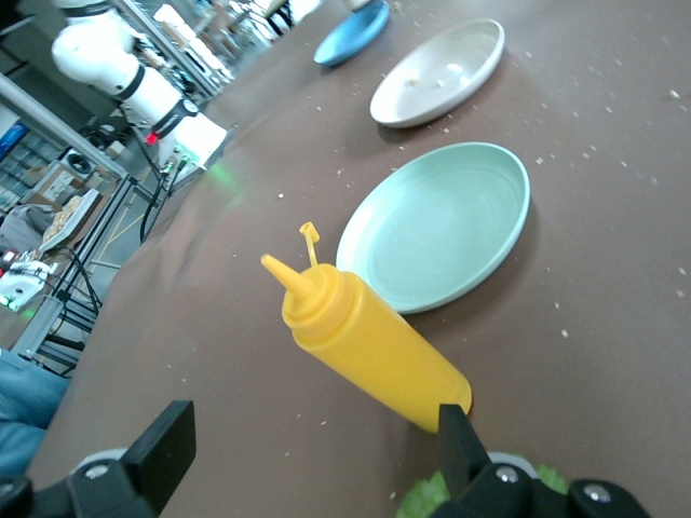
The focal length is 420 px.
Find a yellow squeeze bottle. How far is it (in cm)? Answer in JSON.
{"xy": [341, 323], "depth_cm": 20.2}
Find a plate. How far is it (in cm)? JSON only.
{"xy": [443, 72], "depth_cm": 58.3}
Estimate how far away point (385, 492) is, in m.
0.28
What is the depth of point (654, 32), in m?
0.39
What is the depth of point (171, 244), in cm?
88.9
